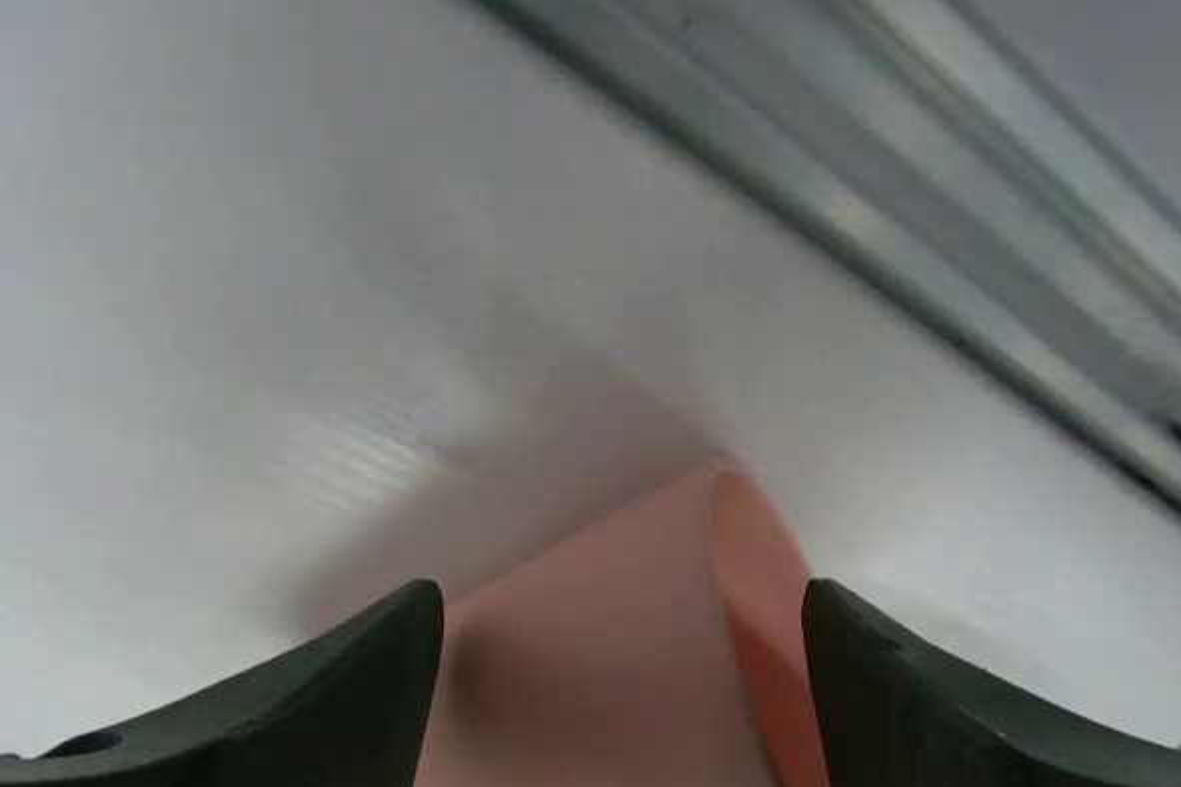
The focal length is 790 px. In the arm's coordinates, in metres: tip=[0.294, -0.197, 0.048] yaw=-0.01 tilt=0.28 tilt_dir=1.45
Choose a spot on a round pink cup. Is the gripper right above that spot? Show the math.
Round pink cup: pixel (624, 748)
Spot straight below the gripper: (619, 590)
Error right in the image ~ 0.000 m
Error up in the image ~ -0.004 m
Image right, in the arm's axes = (cos(yaw), sin(yaw)) = (cos(-0.01), sin(-0.01)) = (1.000, -0.010)
Image up, in the arm's axes = (-sin(yaw), cos(yaw)) = (0.010, 1.000)
Move = error right * image right + error up * image up = 0.000 * (1.000, -0.010) + (-0.004) * (0.010, 1.000) = (0.000, -0.004) m
New position = tip + move = (0.294, -0.197) + (0.000, -0.004) = (0.294, -0.201) m
Length of the move = sqrt(0.000**2 + (-0.004)**2) = 0.004 m
Lined up (within 0.02 m)? 0.004 < 0.02, so yes
